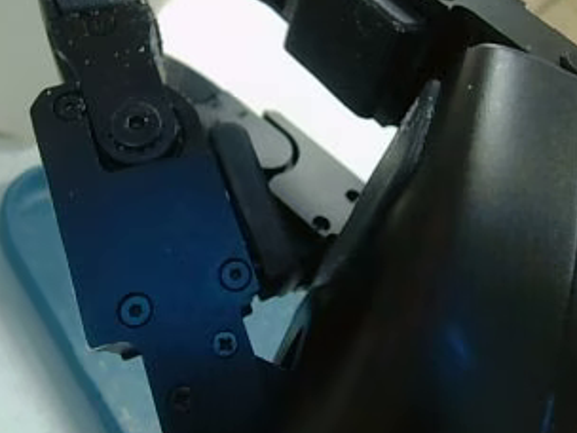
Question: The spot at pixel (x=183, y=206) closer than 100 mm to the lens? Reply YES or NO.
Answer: YES.

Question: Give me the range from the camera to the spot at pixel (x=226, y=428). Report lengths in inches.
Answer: About 3 in.

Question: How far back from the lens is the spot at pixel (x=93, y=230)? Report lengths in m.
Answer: About 0.07 m.

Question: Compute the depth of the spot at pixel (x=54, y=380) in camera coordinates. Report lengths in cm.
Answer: About 17 cm.

